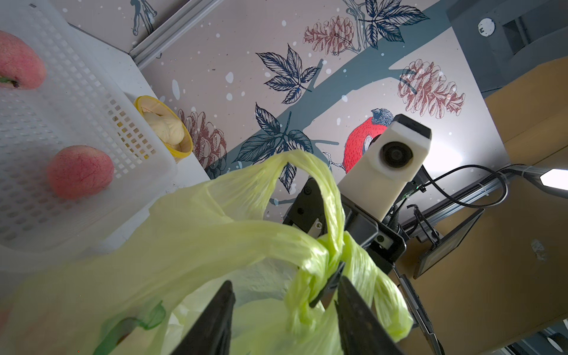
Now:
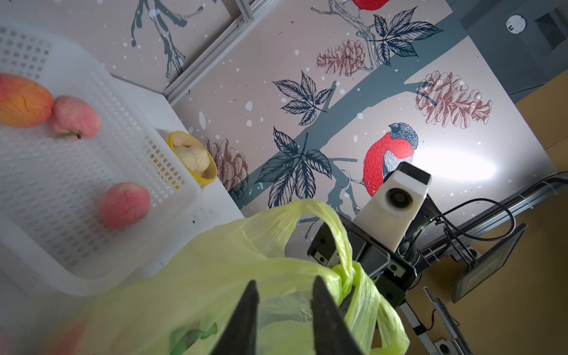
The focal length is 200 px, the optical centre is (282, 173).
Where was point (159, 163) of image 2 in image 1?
[124, 127]
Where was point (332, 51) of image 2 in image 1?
[320, 26]
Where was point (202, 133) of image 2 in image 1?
[176, 104]
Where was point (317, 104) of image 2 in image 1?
[302, 82]
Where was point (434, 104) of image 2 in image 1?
[414, 92]
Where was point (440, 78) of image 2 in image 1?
[422, 67]
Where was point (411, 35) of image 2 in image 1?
[399, 19]
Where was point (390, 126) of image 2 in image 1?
[373, 111]
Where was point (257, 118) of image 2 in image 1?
[238, 92]
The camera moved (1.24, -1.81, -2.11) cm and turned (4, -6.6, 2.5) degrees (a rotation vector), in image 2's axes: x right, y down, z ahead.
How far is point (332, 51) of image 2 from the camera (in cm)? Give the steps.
Match in image 1: (320, 26)
Lens distortion: small, but non-square pixels can throw off triangulation
Estimated depth ≈ 70.3 cm
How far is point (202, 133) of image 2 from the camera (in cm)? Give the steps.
Match in image 1: (176, 104)
Lens distortion: small
With the camera's turn undone = (176, 104) rotated by (-4, 6.6, -2.5) degrees = (203, 126)
Parallax in y = 126 - 133 = -7 px, too small to triangulate
Estimated depth ≈ 81.9 cm
